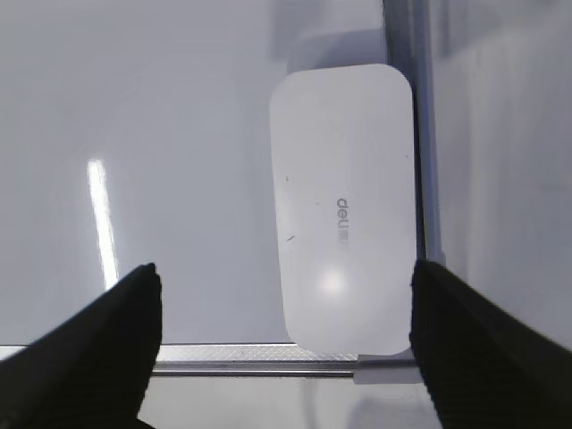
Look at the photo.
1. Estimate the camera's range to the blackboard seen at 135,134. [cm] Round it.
About 24 cm
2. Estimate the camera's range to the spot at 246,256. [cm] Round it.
About 24 cm
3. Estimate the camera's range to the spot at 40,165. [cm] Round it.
About 25 cm
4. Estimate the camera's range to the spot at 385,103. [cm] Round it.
About 19 cm
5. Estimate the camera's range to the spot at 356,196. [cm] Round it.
About 20 cm
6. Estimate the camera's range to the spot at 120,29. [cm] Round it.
About 23 cm
